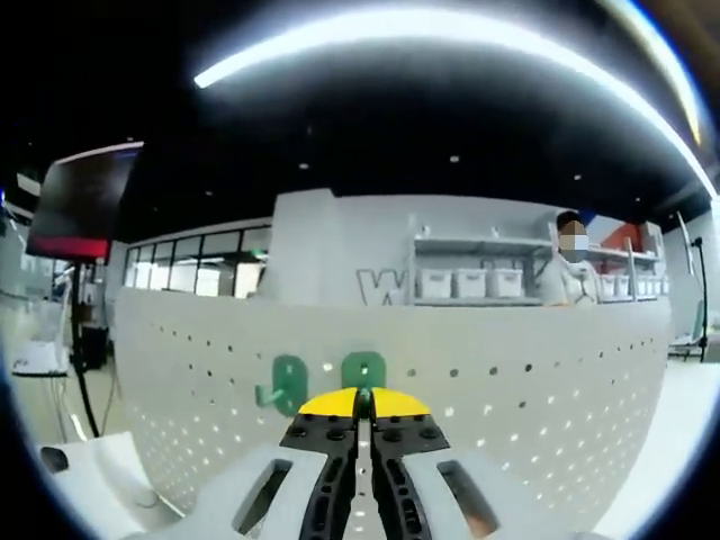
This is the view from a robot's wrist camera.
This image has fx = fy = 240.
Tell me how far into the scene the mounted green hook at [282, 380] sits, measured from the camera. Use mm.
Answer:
About 141 millimetres from the camera.
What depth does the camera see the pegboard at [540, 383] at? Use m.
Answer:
About 0.114 metres.
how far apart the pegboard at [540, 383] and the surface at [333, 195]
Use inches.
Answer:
The distance is about 126.8 inches.
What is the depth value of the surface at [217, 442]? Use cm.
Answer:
It's about 14.2 centimetres away.
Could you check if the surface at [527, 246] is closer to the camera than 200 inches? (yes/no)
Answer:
yes
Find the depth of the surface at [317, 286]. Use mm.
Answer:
About 2594 millimetres.
